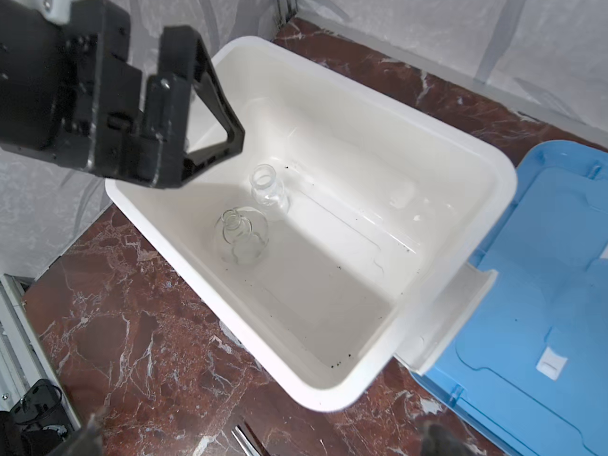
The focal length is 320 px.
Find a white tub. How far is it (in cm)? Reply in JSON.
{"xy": [399, 189], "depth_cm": 35.0}
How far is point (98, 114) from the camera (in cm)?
13.4
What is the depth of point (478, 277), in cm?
24.5
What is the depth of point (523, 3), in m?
0.387
